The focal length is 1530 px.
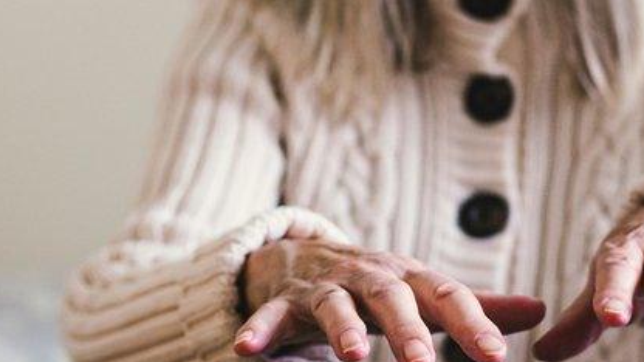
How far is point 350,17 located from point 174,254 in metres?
0.24

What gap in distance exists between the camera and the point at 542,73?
112cm

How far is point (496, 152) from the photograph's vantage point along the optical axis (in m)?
1.09

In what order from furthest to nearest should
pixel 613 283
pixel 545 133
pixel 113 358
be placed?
pixel 545 133 > pixel 113 358 > pixel 613 283

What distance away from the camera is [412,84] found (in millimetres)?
1121

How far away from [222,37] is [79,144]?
1.21 m

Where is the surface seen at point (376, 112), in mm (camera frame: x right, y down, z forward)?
(40, -50, 1105)

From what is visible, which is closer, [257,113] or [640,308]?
[640,308]

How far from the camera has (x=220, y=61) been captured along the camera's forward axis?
1136mm

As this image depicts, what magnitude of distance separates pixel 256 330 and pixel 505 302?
126 mm

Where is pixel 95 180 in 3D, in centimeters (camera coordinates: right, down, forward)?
(-34, 0, 233)

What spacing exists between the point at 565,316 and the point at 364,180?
1.14 feet

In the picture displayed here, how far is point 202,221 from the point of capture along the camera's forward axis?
1.05 m

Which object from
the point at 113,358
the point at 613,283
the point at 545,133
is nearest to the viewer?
the point at 613,283

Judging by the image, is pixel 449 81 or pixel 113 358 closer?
pixel 113 358

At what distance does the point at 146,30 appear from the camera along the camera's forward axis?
229 centimetres

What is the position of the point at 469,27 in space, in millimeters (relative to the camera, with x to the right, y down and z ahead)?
(105, -109, 1085)

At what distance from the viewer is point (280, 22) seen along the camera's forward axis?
1148mm

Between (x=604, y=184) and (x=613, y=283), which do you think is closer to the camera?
(x=613, y=283)

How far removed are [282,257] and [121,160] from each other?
1536mm

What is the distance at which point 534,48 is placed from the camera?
1.12 metres

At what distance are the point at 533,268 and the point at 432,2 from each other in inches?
8.0

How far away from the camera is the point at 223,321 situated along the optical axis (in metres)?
0.82
